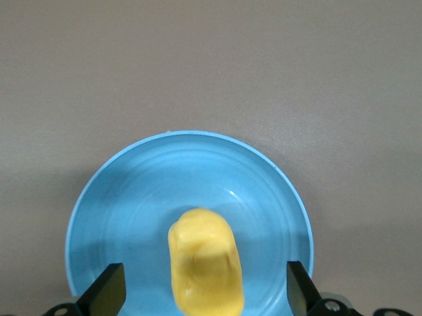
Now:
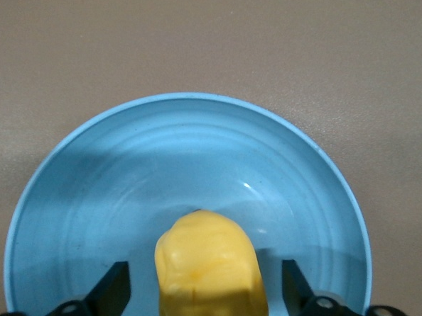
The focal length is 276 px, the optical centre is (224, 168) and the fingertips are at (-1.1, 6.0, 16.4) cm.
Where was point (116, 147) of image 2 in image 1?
[139, 166]
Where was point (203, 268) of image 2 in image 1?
[199, 242]
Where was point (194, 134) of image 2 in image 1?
[193, 157]
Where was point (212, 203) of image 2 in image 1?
[205, 204]
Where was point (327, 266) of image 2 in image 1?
[286, 246]
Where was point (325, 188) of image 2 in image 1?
[283, 193]
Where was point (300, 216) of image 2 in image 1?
[267, 212]
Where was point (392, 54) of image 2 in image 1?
[331, 100]
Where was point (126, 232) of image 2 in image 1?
[145, 224]
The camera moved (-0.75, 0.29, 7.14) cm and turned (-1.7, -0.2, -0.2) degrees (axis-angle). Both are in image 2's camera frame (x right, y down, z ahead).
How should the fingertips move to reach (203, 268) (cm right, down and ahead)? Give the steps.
Match in image 1: (199, 242)
Lens distortion: small
Corrected for the turn = (199, 242) rotated by (1.7, 0.2, 0.2) degrees = (200, 233)
Shift in y = 233 - 268 = -35 px
Pixels from centre = 233 - 168 = 65 px
Depth = (focal length * move down - pixels from centre * move ahead) / shift = (276 * 0.29 - 65 * 7.14) / (-35) = (80.04 - 464.1) / (-35) = -384.06 / (-35) = 11.0 cm
Right of the camera = (x - centre x) * depth / focal length = (203 - 224) * 11.0 / 276 = -0.8 cm
Down from the camera = (y - centre y) * depth / focal length = (268 - 168) * 11.0 / 276 = 4.0 cm
From the fingertips = (right, down, depth) - fingertips = (-0.8, 4.0, 11.0) - (-1.1, 6.0, 16.4) = (0.3, -2.0, -5.4) cm
Between the fingers? no
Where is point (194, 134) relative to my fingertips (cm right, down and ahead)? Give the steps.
Match in image 1: (193, 157)
Lens distortion: small
Corrected for the turn = (193, 157) rotated by (1.7, 0.2, 0.2) degrees = (194, 149)
Shift in y = 149 - 134 = 15 px
Pixels from centre = 149 - 168 = -19 px
Depth = (focal length * move down - pixels from centre * move ahead) / shift = (276 * 0.29 - (-19) * 7.14) / 15 = (80.04 - (-135.66)) / 15 = 215.7 / 15 = 14.4 cm
Right of the camera = (x - centre x) * depth / focal length = (194 - 224) * 14.4 / 276 = -1.6 cm
Down from the camera = (y - centre y) * depth / focal length = (134 - 168) * 14.4 / 276 = -1.8 cm
From the fingertips = (right, down, depth) - fingertips = (-1.6, -1.8, 14.4) - (-1.1, 6.0, 16.4) = (-0.5, -7.8, -2.0) cm
Between the fingers? no
